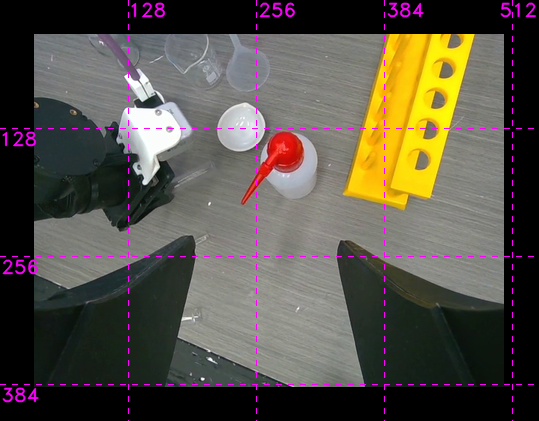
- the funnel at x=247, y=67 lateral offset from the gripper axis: Left by 3 centimeters
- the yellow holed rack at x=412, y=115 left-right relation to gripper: Right
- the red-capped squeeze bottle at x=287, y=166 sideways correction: Right by 2 centimeters
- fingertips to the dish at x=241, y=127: 28 centimeters
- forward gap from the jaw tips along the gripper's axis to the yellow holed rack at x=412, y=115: 17 centimeters
